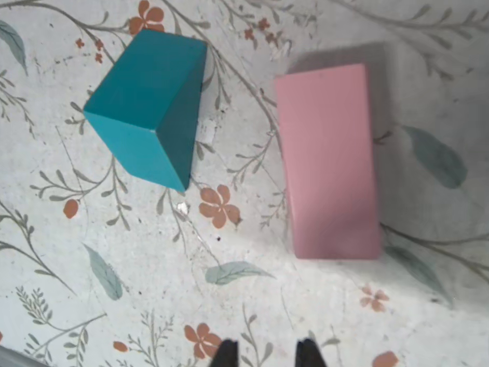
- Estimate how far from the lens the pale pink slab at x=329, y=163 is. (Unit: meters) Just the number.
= 0.113
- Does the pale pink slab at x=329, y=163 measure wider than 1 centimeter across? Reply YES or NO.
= YES.
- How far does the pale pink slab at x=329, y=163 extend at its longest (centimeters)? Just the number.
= 6.0
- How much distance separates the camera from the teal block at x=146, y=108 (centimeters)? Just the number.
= 11.8
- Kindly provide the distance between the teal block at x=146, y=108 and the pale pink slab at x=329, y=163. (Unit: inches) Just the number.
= 2.5
